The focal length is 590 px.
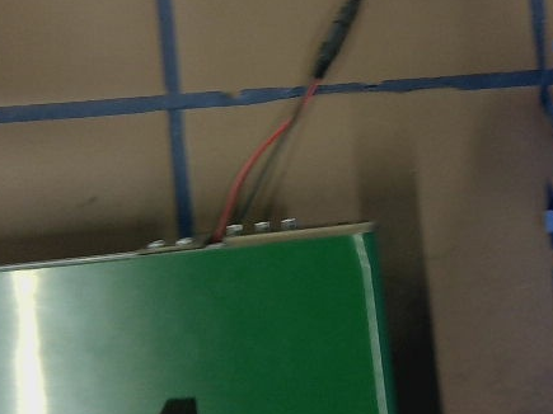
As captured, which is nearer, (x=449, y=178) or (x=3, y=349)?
(x=3, y=349)

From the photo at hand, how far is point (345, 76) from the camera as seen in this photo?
0.37 metres

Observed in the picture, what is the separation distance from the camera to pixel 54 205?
15.08 inches

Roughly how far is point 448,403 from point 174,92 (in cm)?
26.7

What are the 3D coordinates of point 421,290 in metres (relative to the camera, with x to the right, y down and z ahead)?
(0.094, 0.054, 0.377)

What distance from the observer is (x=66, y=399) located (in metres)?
0.32

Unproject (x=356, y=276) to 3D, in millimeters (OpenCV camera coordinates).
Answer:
(42, 36, 308)

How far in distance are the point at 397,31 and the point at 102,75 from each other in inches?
7.37

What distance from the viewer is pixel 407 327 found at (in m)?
0.38

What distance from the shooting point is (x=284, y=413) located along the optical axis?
31.4 centimetres

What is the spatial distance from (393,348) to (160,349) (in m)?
0.15

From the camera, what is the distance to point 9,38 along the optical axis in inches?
14.93

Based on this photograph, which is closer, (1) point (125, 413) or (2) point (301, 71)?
(1) point (125, 413)

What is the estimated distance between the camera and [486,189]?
372 millimetres

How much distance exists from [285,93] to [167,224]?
0.366 ft

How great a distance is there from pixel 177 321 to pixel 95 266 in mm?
51

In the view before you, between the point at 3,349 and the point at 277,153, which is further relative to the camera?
the point at 277,153

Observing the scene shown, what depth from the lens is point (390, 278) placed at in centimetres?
37.7

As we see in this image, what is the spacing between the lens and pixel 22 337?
12.55 inches

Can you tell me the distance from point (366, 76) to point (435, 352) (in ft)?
0.60

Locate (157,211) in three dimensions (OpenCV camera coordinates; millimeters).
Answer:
(-75, 3, 381)
